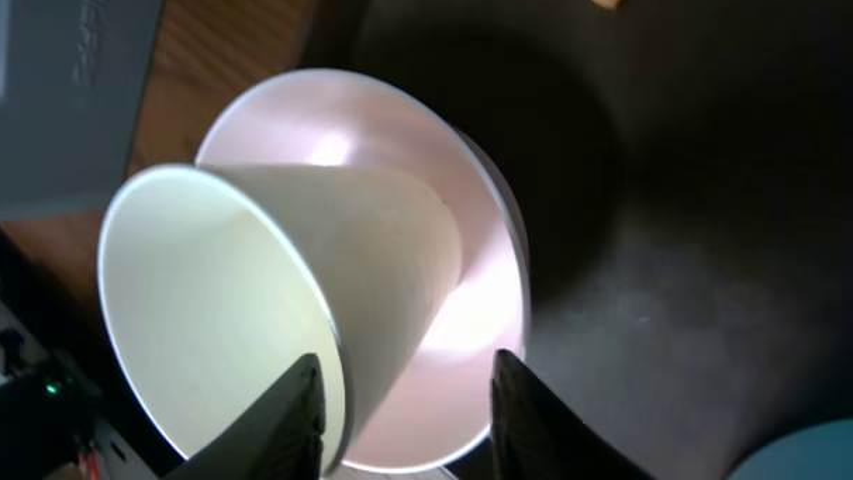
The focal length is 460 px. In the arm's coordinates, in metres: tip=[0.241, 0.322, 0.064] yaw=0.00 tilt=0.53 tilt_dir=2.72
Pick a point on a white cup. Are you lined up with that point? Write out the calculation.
White cup: pixel (292, 225)
Spot straight below the gripper: (494, 291)
Offset right in the picture ≈ -0.014 m
Offset up in the picture ≈ 0.036 m
Picture right, in the arm's axes = (cos(yaw), sin(yaw)) = (cos(0.00), sin(0.00)) = (1.000, 0.000)
Picture up, in the arm's axes = (-sin(yaw), cos(yaw)) = (0.000, 1.000)
Move = offset right × picture right + offset up × picture up = -0.014 × (1.000, 0.000) + 0.036 × (0.000, 1.000) = (-0.014, 0.036) m
Goal = tip + move = (0.241, 0.322) + (-0.014, 0.036) = (0.227, 0.358) m
Distance to move = √((-0.014)² + 0.036²) = 0.039 m
Lined up (within 0.02 m)? 0.039 ≥ 0.02, so no
